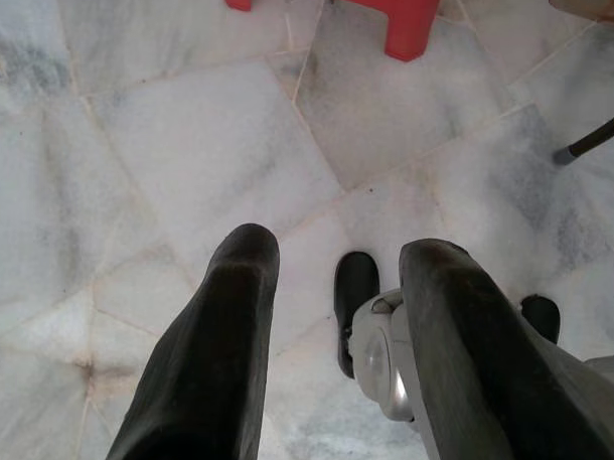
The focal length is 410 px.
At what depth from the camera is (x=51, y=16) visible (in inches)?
27.08

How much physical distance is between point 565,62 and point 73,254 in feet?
2.840

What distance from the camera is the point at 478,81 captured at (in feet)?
2.181

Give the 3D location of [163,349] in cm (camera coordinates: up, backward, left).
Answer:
(-1.9, -6.6, 2.3)

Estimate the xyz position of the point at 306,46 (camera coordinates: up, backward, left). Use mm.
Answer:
(300, -671, 1)

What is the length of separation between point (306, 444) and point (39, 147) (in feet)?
2.151

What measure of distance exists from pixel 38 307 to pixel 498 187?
77.7 centimetres

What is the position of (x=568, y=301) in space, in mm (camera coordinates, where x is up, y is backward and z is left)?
(-115, -652, -418)

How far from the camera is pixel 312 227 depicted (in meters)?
0.664

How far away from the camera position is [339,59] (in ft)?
2.194

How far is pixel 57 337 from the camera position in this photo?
0.674m

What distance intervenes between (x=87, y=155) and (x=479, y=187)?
2.118 ft

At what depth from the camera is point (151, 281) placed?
670 millimetres

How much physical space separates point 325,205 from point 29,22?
0.585 meters

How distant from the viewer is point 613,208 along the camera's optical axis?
65.4cm

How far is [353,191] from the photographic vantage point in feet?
2.177

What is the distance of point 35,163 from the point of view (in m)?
0.684

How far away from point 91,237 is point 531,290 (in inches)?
28.41
